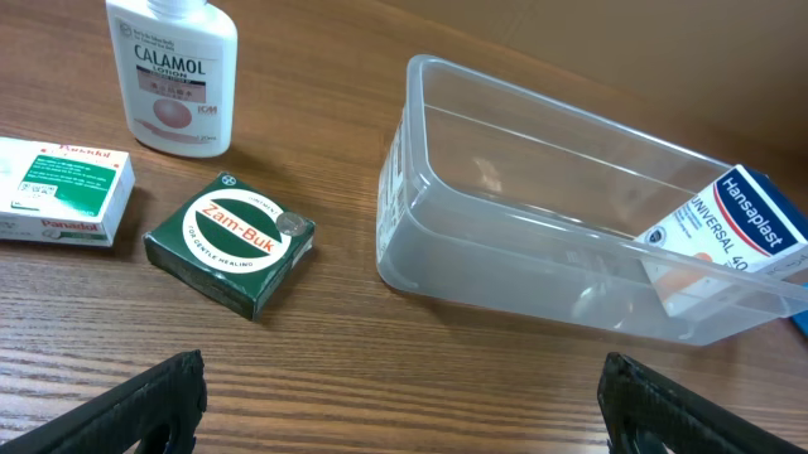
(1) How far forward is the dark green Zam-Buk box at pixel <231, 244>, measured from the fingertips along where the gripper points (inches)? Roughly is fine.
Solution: 5 in
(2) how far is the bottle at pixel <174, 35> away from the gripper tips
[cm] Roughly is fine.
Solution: 21 cm
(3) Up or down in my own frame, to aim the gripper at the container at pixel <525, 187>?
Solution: down
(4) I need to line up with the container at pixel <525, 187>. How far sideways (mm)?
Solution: right by 107 mm
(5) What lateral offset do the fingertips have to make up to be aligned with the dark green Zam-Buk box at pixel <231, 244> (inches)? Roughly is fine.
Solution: left by 4 in
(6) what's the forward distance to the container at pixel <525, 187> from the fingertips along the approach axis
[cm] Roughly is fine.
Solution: 27 cm
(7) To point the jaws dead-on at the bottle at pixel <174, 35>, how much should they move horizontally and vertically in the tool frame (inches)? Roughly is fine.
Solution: left by 5 in; up by 3 in
